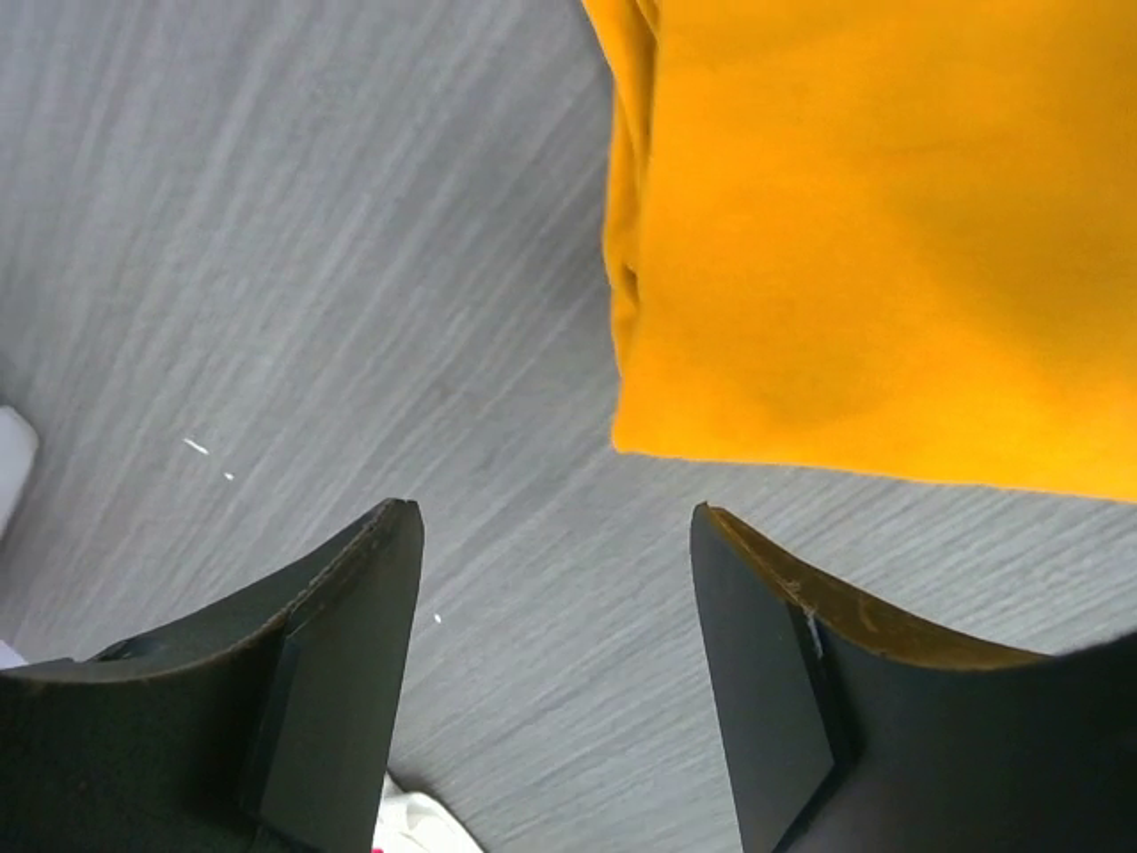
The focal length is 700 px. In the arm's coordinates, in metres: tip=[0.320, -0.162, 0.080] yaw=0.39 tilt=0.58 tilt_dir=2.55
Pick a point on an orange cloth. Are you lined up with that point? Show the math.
Orange cloth: at (871, 231)
Spot straight below the gripper: (624, 420)
Gap right in the picture ≈ 0.057 m
Gap up in the picture ≈ 0.054 m
Picture right, in the arm's axes = (cos(yaw), sin(yaw)) = (cos(0.39), sin(0.39)) = (0.925, 0.380)
Picture up, in the arm's axes = (-sin(yaw), cos(yaw)) = (-0.380, 0.925)
Move = gap right × picture right + gap up × picture up = 0.057 × (0.925, 0.380) + 0.054 × (-0.380, 0.925) = (0.032, 0.072) m
Target = tip + move = (0.320, -0.162) + (0.032, 0.072) = (0.352, -0.090) m
Length of the move = √(0.032² + 0.072²) = 0.079 m
Lined up (within 0.02 m)? 0.079 ≥ 0.02, so no
